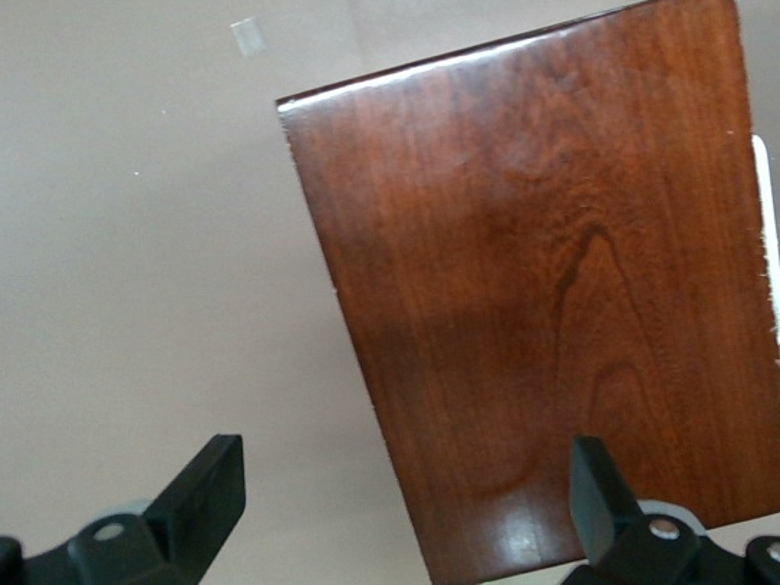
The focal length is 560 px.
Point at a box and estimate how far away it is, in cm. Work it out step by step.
Position in the image: (556, 283)
Edges: (354, 351), (763, 243)
Size in the image = √((763 − 354)² + (351 − 243)²) = 423 px
Actual size ≈ 25.3 cm
Depth = focal length × actual size / size in the image = 560 × 25.3 / 423 = 33.5 cm
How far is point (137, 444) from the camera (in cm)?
58.2
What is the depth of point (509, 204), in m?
0.321
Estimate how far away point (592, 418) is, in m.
0.355
